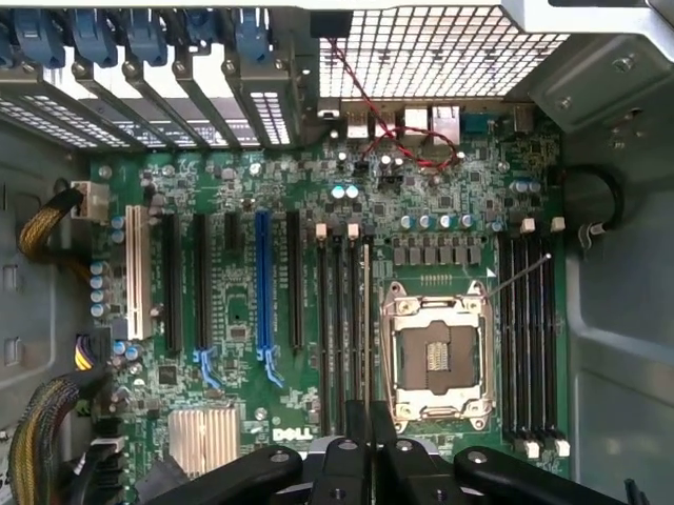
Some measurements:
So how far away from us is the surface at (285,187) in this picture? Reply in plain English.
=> That's 28.1 cm.
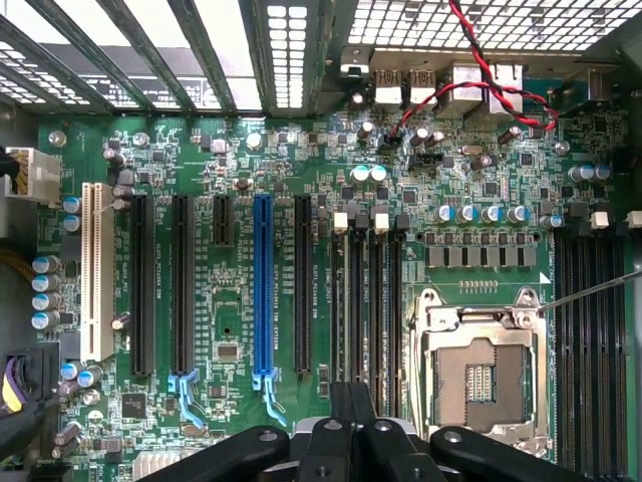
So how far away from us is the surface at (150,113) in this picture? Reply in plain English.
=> That's 20.4 cm.
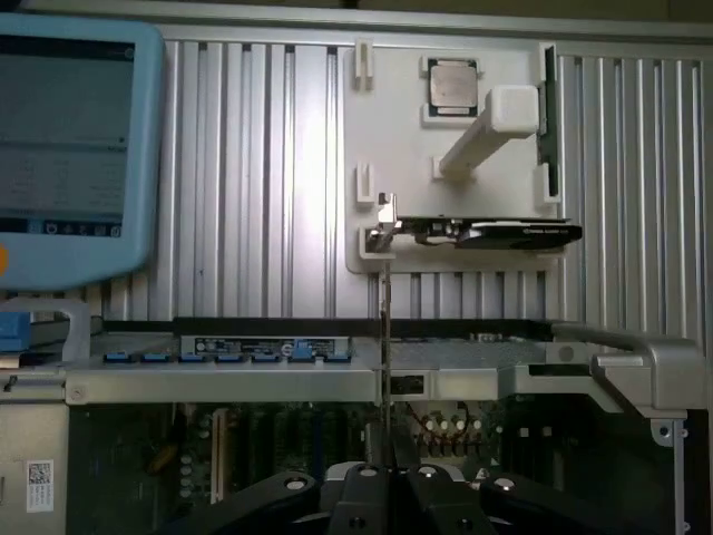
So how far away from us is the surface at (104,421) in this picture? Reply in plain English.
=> That's 25.8 cm.
